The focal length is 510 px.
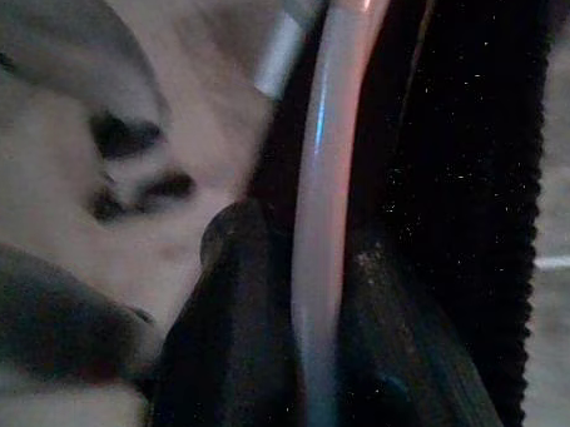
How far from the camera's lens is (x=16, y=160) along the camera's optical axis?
0.882 m

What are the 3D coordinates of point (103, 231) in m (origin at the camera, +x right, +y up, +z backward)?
(-0.313, -0.030, -0.862)

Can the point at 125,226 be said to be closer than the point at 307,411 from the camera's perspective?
No

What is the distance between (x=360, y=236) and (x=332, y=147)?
0.042 ft

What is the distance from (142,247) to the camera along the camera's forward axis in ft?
2.821

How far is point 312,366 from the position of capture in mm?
64

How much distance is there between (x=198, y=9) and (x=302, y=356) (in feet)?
3.531

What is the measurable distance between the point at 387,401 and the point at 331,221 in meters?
0.022

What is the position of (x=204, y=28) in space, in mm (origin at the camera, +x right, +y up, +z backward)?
(-165, 381, -1013)

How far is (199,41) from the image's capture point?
1.001m

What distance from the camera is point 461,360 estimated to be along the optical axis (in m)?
0.061

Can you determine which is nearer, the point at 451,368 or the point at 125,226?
the point at 451,368

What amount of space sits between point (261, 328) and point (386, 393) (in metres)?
0.015

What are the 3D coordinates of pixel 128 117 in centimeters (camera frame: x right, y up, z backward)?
(-17.3, 10.7, -54.6)

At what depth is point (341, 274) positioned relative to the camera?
66mm

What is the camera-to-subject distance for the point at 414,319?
0.063 meters

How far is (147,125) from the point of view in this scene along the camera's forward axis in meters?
0.586

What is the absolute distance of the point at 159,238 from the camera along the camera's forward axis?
86.8 cm

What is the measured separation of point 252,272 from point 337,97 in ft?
0.082
